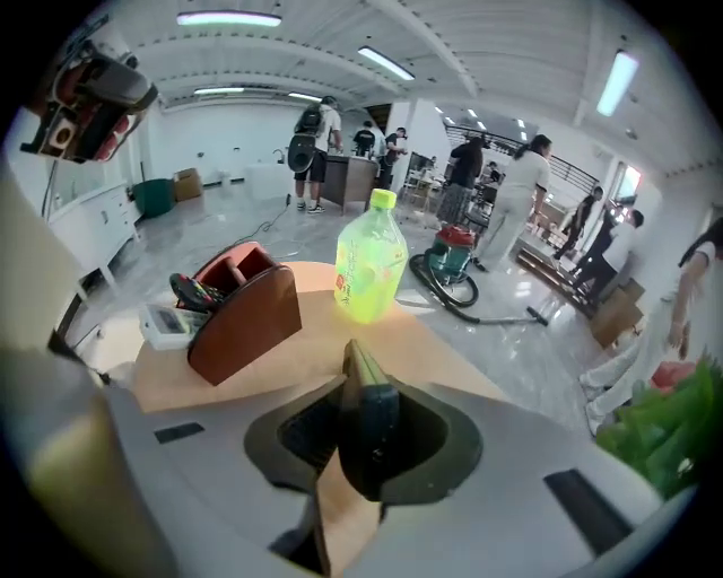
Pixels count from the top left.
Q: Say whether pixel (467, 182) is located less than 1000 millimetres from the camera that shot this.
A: no
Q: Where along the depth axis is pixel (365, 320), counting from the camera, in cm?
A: 27.9 centimetres
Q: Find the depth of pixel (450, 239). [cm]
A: 110.1 centimetres
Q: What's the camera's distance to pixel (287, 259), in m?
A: 1.233 metres
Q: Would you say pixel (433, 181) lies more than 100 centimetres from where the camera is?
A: yes
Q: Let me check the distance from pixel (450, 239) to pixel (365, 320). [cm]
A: 110.0 centimetres
